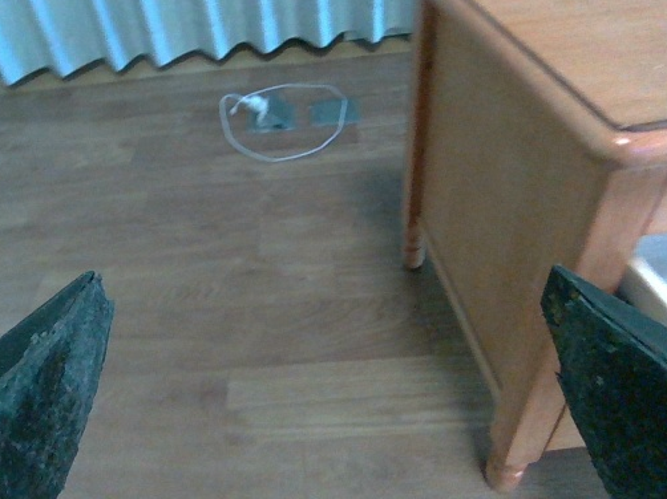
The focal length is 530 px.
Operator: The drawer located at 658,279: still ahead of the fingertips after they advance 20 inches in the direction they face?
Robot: No.
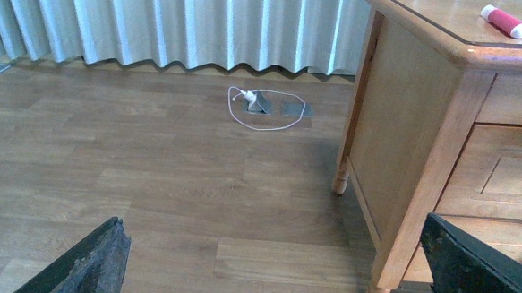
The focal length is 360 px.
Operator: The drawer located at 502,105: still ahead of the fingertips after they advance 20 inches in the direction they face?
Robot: No.
